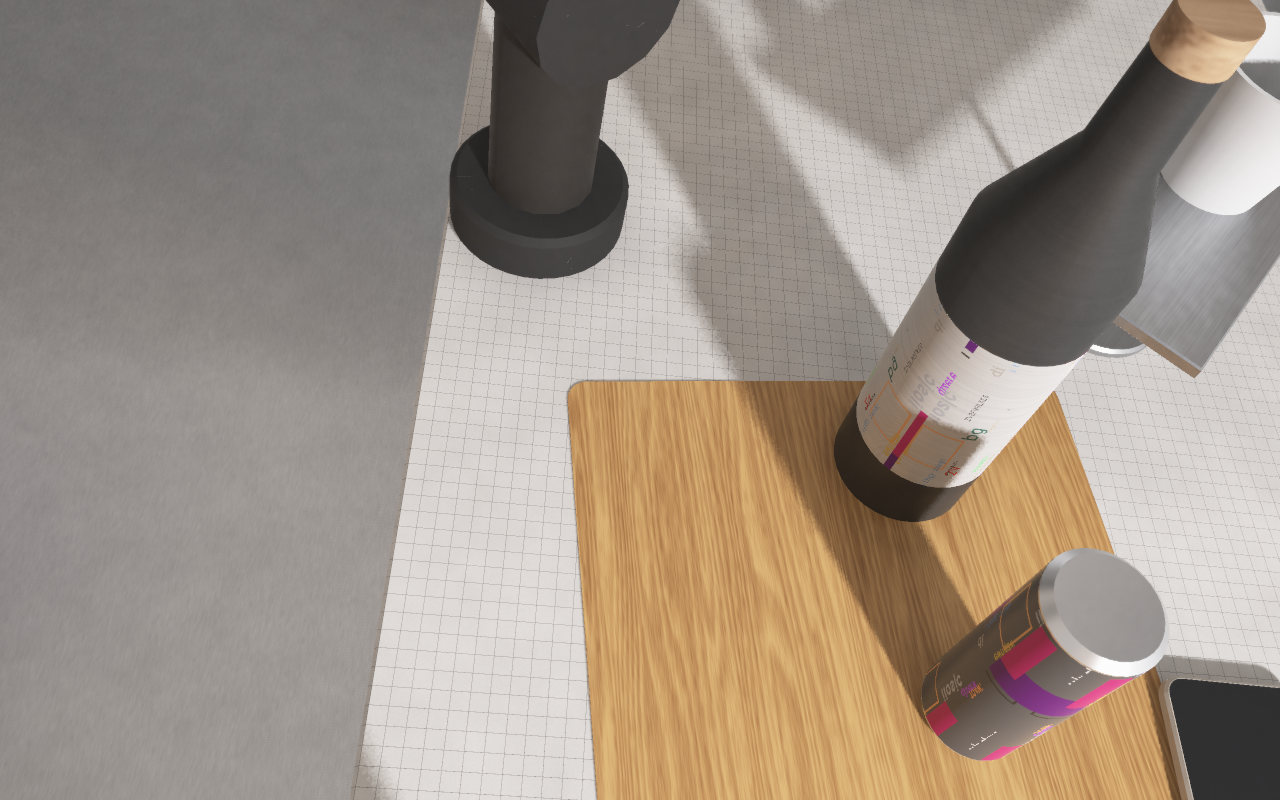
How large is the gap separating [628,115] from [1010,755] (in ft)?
1.494

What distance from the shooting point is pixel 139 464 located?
1.527 meters

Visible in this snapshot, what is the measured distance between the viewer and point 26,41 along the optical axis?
6.344 feet

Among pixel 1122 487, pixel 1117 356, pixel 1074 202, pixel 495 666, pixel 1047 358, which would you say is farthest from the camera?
pixel 1117 356

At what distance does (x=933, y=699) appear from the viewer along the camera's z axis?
507 mm

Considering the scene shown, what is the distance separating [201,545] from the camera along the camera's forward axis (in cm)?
147.7

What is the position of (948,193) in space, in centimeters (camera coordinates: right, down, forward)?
(20.9, -14.0, 72.4)

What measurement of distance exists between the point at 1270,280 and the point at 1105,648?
44.3 cm

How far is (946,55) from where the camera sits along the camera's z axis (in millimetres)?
805

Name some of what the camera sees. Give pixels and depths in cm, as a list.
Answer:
- can (1046, 654): 41.7 cm
- bottle (1033, 276): 42.0 cm

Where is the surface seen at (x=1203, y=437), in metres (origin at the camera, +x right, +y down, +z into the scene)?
(0.339, 0.023, 0.642)

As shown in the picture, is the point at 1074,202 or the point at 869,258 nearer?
the point at 1074,202

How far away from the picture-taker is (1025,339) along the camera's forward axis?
441 mm

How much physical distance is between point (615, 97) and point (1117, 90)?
0.404 meters

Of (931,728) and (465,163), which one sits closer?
(931,728)

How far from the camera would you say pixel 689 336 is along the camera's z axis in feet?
2.053

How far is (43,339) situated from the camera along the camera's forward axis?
161.2cm

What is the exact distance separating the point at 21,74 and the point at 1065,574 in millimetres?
2040
